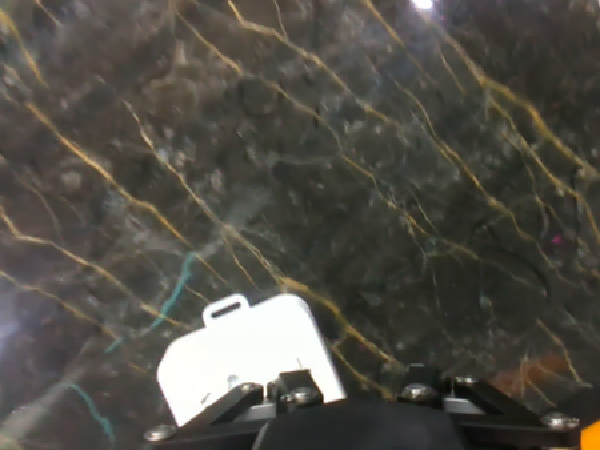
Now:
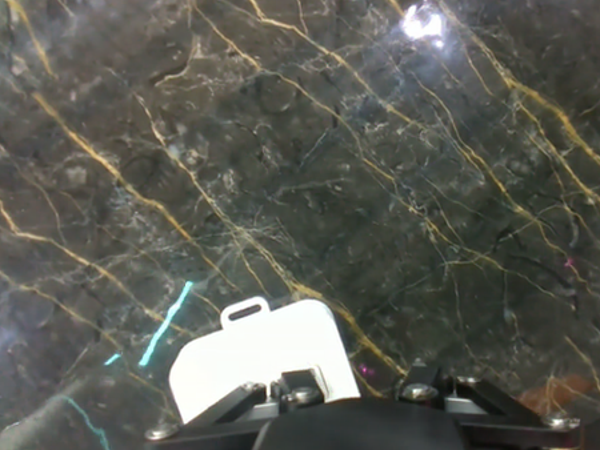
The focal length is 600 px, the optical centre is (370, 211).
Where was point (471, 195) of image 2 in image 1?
[447, 189]
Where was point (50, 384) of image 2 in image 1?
[56, 376]
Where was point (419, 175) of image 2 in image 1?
[397, 171]
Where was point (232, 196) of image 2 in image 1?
[220, 196]
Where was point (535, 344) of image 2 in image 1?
[509, 328]
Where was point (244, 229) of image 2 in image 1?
[232, 227]
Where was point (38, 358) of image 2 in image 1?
[42, 352]
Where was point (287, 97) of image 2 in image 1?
[269, 100]
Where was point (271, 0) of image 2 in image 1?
[250, 5]
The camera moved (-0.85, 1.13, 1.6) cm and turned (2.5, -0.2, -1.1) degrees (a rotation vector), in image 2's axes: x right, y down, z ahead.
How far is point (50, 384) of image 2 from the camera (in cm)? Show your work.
Same point in image 1: (56, 376)
Lens distortion: small
With the camera's turn undone = (56, 376) rotated by (-2.5, 0.2, 1.1) degrees = (51, 398)
Disparity in y = 398 - 384 = 14 px
Pixels from centre = 398 - 211 = 187 px
Depth = (focal length * move down - pixels from centre * move ahead) / disparity = (600 * 1.13 - 187 * 1.6) / 14 = (678 - 299.2) / 14 = 378.8 / 14 = 27.1 cm
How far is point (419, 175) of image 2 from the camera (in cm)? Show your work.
Same point in image 1: (397, 171)
Lens distortion: small
With the camera's turn undone = (397, 171) rotated by (-2.5, 0.2, 1.1) degrees = (400, 198)
Disparity in y = 198 - 175 = 23 px
Pixels from centre = 198 - 211 = -13 px
Depth = (focal length * move down - pixels from centre * move ahead) / disparity = (600 * 1.13 - (-13) * 1.6) / 23 = (678 - (-20.8)) / 23 = 698.8 / 23 = 30.4 cm
